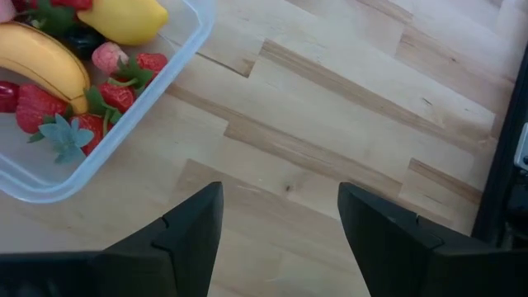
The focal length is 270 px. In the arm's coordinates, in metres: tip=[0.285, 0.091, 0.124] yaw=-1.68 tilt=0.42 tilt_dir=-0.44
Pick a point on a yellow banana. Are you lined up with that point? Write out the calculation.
Yellow banana: pixel (41, 61)
Going straight down, the gripper lands at: (253, 174)
Error right in the picture ≈ -0.153 m
Error up in the picture ≈ 0.082 m
Picture right, in the arm's axes = (cos(yaw), sin(yaw)) = (cos(-1.68), sin(-1.68)) = (-0.109, -0.994)
Picture up, in the arm's axes = (-sin(yaw), cos(yaw)) = (0.994, -0.109)
Move = error right × picture right + error up × picture up = -0.153 × (-0.109, -0.994) + 0.082 × (0.994, -0.109) = (0.098, 0.143) m
Target = tip + move = (0.285, 0.091) + (0.098, 0.143) = (0.383, 0.234) m
Length of the move = √(0.098² + 0.143²) = 0.173 m
Lined up (within 0.02 m)? 0.173 ≥ 0.02, so no
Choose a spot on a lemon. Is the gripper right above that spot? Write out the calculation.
Lemon: pixel (124, 17)
Going straight down, the gripper lands at: (253, 174)
Error right in the picture ≈ -0.099 m
Error up in the picture ≈ 0.118 m
Picture right, in the arm's axes = (cos(yaw), sin(yaw)) = (cos(-1.68), sin(-1.68)) = (-0.109, -0.994)
Picture up, in the arm's axes = (-sin(yaw), cos(yaw)) = (0.994, -0.109)
Move = error right × picture right + error up × picture up = -0.099 × (-0.109, -0.994) + 0.118 × (0.994, -0.109) = (0.128, 0.086) m
Target = tip + move = (0.285, 0.091) + (0.128, 0.086) = (0.413, 0.177) m
Length of the move = √(0.128² + 0.086²) = 0.154 m
Lined up (within 0.02 m)? 0.154 ≥ 0.02, so no
